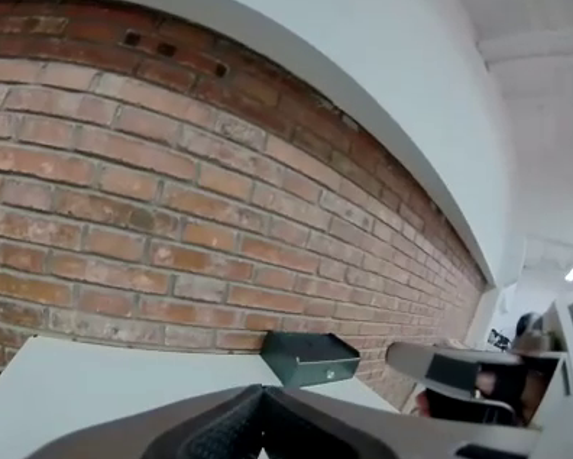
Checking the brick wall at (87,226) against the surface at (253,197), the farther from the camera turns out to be the surface at (253,197).
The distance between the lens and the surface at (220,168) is 44.7 centimeters.
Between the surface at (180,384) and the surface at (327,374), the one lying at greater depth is the surface at (327,374).
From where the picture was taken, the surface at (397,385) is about 109.6 centimeters away.
